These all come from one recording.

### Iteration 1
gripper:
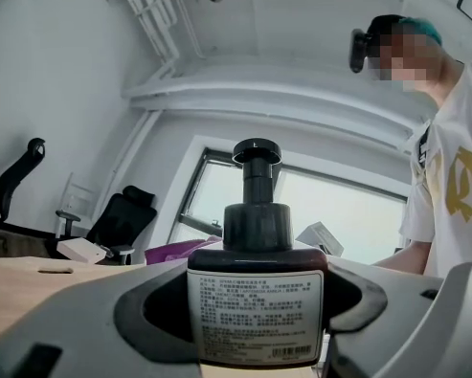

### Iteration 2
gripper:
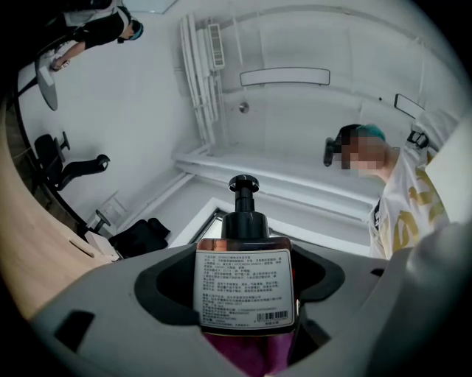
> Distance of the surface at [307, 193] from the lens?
1.09 metres.
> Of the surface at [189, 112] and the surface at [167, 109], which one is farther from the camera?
The surface at [189, 112].
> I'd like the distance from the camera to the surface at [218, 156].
2.40 metres.
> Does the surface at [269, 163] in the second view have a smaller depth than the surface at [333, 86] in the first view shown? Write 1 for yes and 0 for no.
0
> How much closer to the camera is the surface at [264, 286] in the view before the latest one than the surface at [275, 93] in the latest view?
1.48 metres.
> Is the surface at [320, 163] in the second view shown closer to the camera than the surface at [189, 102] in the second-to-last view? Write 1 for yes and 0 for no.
0
